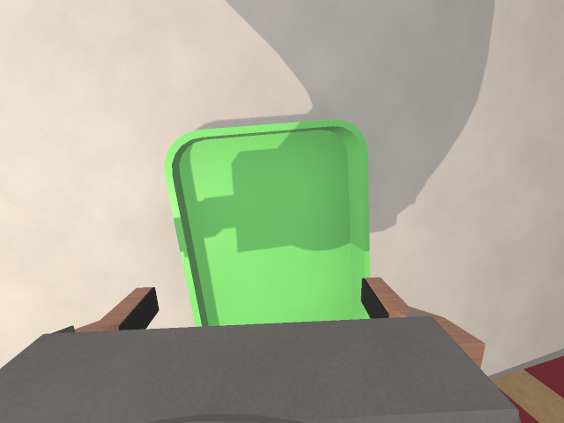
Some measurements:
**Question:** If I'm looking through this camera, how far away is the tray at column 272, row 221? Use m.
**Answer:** Approximately 0.188 m.

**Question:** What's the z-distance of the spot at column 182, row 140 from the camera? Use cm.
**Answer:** Approximately 14.4 cm.

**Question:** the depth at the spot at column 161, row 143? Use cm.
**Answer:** Approximately 16.5 cm.

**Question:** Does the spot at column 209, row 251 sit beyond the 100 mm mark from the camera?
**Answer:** Yes.

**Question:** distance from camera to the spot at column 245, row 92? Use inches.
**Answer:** Approximately 6.6 in.

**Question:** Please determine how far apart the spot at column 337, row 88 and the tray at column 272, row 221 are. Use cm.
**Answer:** Approximately 10.7 cm.

